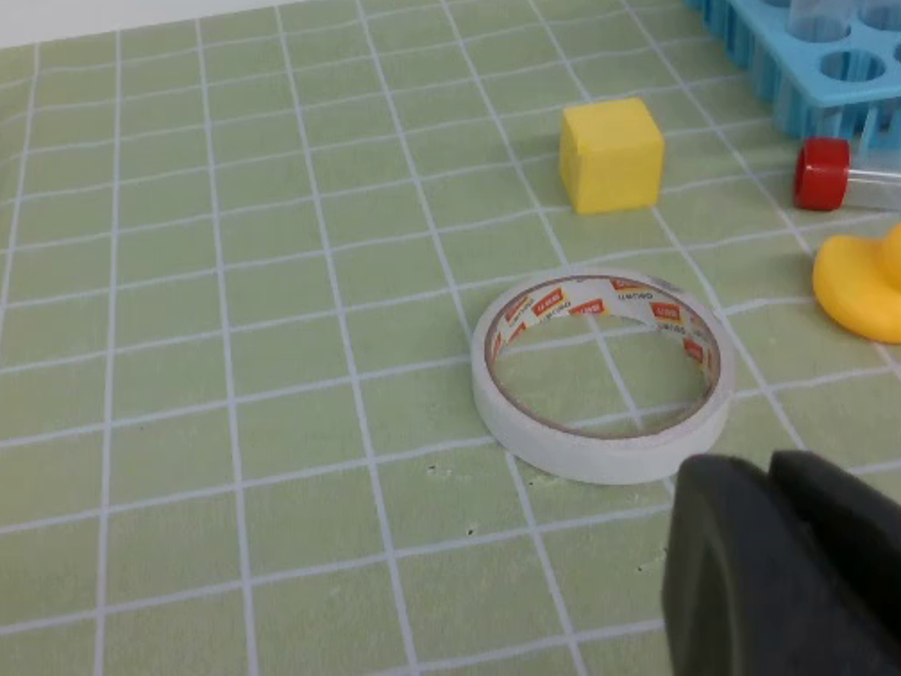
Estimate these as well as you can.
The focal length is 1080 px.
Moving the red-capped test tube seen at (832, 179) which way, left or right, would make it less off-centre in the picture?
Left.
Moving your eyes upward from the bottom of the picture, which do you hit first: the red-capped test tube or the tape roll?
The tape roll.
Which side of the tape roll needs a block so the red-capped test tube can't slide sideways into it, left or right, from the camera's view?
Right.
Which is safer from a crop that removes the top part of the photo, the tape roll or the red-capped test tube?
The tape roll.
